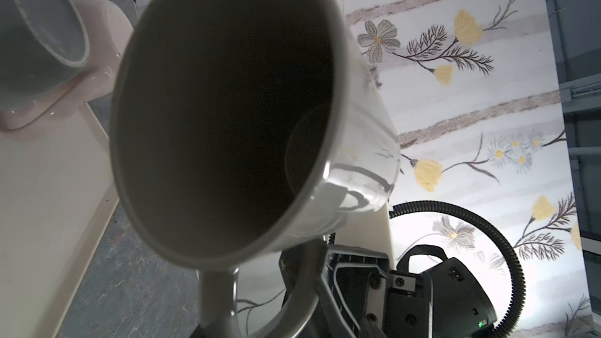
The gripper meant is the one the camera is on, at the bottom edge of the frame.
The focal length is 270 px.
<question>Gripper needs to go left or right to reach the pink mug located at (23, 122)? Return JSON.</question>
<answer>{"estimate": "left"}</answer>
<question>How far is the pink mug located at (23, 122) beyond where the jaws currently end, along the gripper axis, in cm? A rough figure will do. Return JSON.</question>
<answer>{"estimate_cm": 13}</answer>
